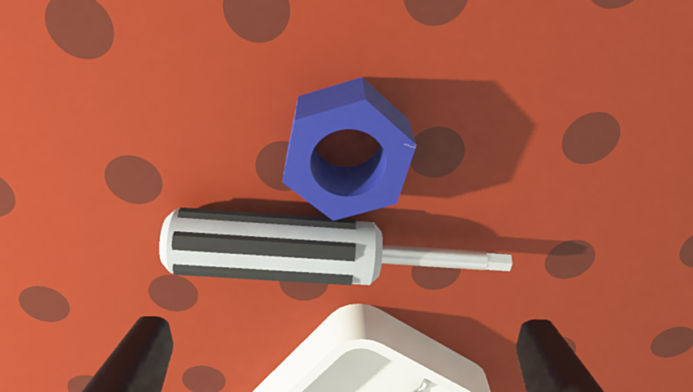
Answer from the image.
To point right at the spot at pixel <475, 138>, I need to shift five centimetres right and zero centimetres up.
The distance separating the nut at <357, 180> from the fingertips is eight centimetres.
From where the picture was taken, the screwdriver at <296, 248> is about eighteen centimetres away.
